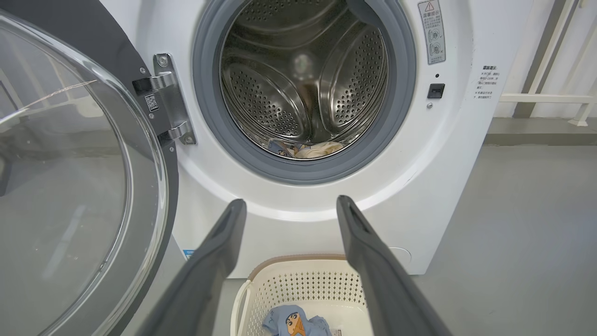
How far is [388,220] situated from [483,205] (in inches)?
21.12

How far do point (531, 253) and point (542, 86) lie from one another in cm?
99.4

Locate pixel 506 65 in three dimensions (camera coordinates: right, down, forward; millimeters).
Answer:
(280, -132, 293)

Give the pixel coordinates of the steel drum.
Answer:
(298, 79)

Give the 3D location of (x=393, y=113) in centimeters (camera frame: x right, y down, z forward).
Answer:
(14.8, -7.6, 34.9)

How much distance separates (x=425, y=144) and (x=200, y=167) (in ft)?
1.236

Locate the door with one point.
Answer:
(70, 186)

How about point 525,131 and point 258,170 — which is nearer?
point 258,170

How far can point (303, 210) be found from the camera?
0.447m

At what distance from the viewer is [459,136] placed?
348mm

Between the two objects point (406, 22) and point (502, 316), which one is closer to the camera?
point (406, 22)

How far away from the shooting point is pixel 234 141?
1.235 ft

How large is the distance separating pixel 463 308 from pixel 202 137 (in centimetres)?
63.2

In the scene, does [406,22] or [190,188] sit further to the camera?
[190,188]

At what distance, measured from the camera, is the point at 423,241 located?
47.0 cm

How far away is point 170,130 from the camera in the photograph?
0.328 metres

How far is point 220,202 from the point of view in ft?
1.362

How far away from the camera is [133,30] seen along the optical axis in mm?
273

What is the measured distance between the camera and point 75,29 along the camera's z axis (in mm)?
191
